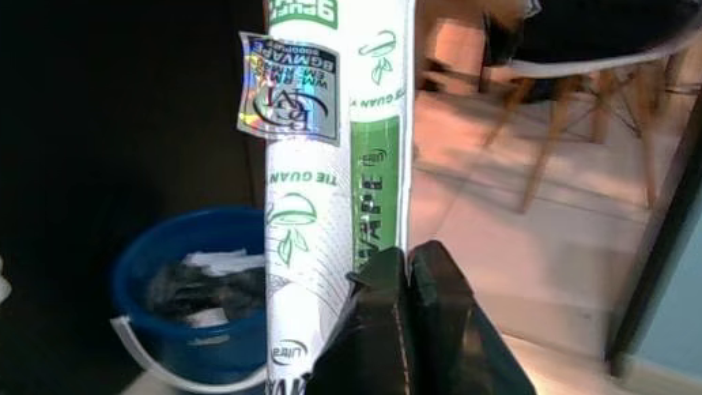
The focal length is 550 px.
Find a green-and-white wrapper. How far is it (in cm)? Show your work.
Location: (309, 230)
Endpoints: (266, 229), (352, 231)
Size in pixels = √((352 - 266)² + (231 - 229)²) = 86 px
True size ≈ 1.9 cm
Depth = focal length × true size / size in pixels = 550 × 1.9 / 86 = 12.2 cm
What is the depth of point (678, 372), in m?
0.916
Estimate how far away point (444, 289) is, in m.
0.087
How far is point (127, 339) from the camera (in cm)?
77.8
